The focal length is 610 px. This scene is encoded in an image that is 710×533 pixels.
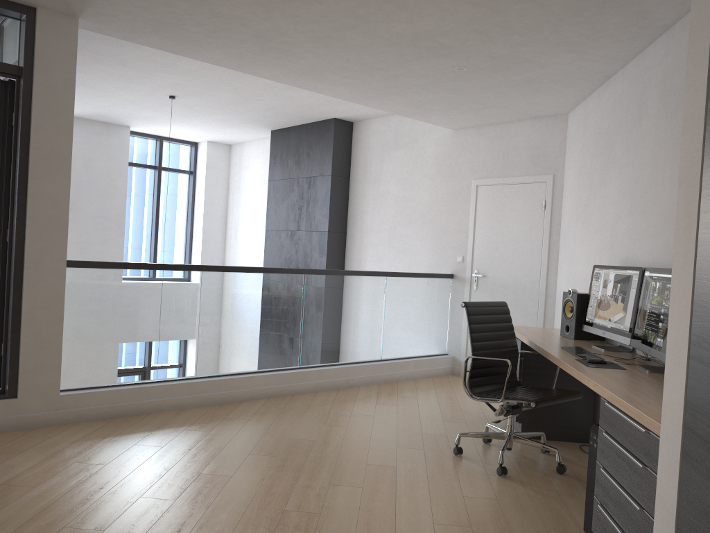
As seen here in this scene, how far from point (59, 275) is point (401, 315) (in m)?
3.35

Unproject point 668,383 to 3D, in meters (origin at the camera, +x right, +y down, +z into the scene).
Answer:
(1.03, 0.38, 2.02)

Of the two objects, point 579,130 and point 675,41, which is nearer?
point 675,41

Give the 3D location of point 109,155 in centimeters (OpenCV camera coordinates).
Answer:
(-372, -168, 930)

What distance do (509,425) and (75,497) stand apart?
8.34ft

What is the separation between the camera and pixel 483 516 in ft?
10.0

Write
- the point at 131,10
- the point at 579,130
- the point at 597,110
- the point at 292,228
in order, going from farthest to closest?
the point at 292,228 → the point at 579,130 → the point at 597,110 → the point at 131,10

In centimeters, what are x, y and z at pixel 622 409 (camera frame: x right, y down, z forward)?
(105, 56, 243)

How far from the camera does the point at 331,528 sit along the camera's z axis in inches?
111

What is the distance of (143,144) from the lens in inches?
398

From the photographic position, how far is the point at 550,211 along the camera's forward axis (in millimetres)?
5910

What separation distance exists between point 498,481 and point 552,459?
64 centimetres

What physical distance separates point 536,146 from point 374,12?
295 cm

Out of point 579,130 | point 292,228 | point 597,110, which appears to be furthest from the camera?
point 292,228

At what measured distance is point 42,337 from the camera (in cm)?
402

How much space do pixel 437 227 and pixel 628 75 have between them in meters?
3.03

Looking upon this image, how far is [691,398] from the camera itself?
1.87m

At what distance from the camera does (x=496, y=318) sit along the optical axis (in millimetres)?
4143

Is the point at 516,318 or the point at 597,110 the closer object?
the point at 597,110

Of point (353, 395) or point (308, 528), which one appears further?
point (353, 395)

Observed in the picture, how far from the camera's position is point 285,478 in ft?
11.1

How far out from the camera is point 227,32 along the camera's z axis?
415 centimetres

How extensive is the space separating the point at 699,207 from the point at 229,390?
12.7 feet
